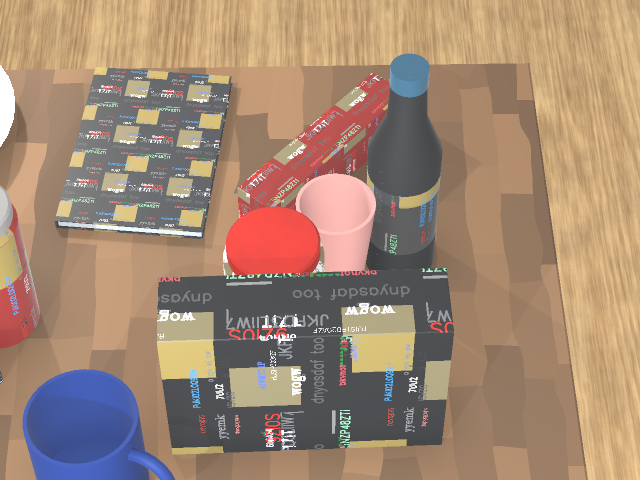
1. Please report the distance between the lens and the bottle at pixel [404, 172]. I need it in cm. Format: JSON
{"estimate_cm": 125}
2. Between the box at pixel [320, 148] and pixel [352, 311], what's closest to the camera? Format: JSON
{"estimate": "pixel [352, 311]"}
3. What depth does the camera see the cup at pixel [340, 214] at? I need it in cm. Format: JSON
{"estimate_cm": 133}
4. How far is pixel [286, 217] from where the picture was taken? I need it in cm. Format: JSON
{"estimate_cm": 122}
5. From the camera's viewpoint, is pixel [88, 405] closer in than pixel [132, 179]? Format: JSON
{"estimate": true}
